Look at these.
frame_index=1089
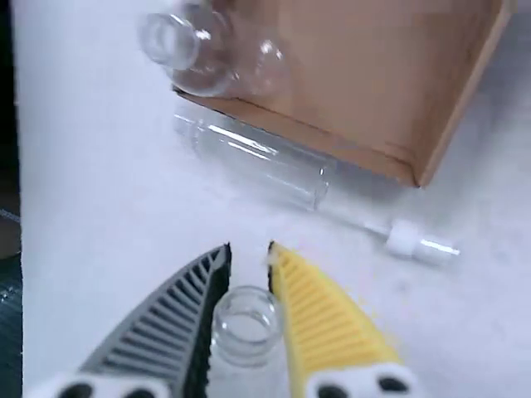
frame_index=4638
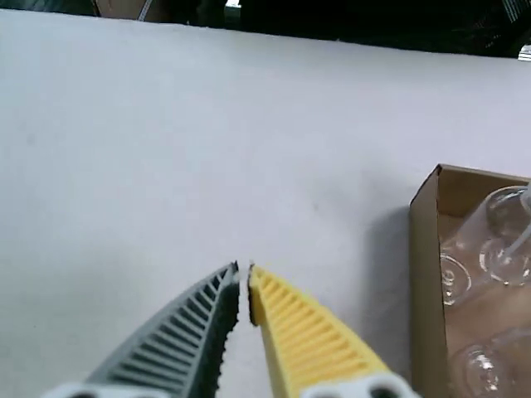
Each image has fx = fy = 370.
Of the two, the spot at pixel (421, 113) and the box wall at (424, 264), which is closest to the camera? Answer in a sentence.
The nearer one is the box wall at (424, 264).
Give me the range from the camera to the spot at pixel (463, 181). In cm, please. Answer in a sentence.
It's roughly 26.2 cm from the lens.
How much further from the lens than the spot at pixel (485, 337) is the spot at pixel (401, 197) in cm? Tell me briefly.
By about 5.6 cm.
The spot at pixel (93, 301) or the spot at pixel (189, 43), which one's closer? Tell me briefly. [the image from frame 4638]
Going with the spot at pixel (93, 301).
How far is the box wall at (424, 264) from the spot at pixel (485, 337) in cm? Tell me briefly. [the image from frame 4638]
approx 6.2 cm
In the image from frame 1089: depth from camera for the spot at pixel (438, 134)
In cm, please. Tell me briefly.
Looks like 17.3 cm.
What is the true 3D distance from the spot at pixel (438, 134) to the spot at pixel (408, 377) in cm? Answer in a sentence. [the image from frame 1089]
I'd say 12.8 cm.
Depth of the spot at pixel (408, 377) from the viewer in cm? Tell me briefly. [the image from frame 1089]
Estimated at 7.7 cm.
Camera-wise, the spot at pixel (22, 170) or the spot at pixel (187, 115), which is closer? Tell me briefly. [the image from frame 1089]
The spot at pixel (187, 115), by the look of it.
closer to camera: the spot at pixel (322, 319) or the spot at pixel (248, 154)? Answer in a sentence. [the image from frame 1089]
That would be the spot at pixel (322, 319).
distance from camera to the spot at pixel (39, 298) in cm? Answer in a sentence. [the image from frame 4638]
The spot at pixel (39, 298) sits about 23.8 cm away.
